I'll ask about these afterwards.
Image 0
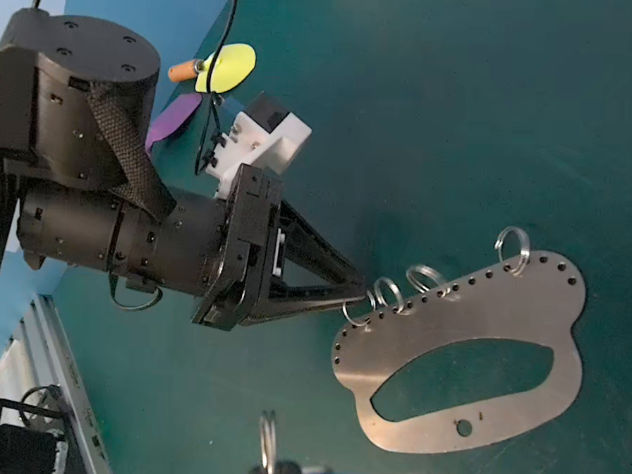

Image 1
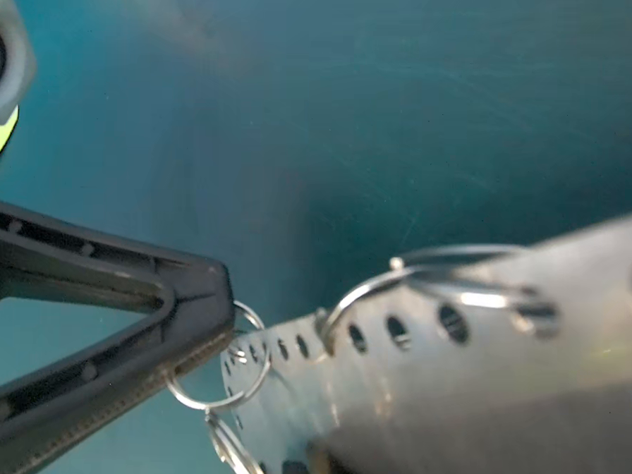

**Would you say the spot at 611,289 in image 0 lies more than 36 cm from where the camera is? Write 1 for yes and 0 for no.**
0

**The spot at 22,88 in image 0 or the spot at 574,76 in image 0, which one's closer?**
The spot at 22,88 in image 0.

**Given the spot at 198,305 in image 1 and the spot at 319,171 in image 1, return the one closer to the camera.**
the spot at 198,305 in image 1

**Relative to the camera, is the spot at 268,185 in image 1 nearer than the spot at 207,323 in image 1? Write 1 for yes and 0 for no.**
0

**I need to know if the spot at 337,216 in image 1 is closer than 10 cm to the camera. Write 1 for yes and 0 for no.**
0

